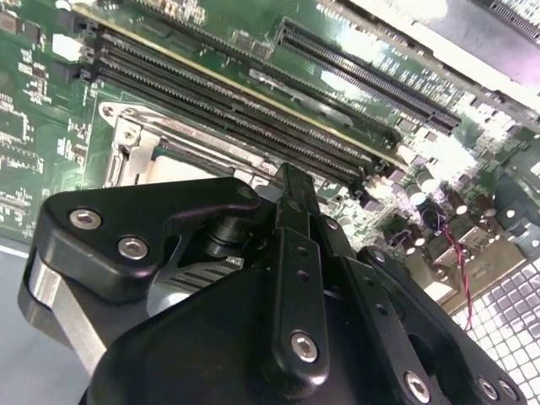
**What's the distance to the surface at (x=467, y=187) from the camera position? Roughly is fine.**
approximately 18 centimeters

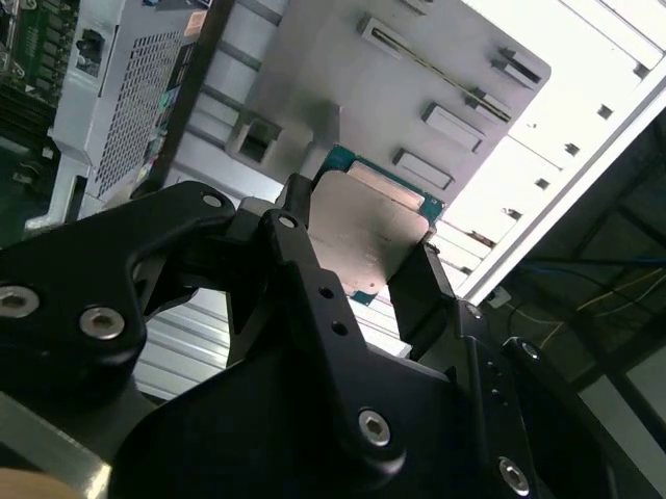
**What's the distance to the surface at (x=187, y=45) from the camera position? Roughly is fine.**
approximately 30 centimeters

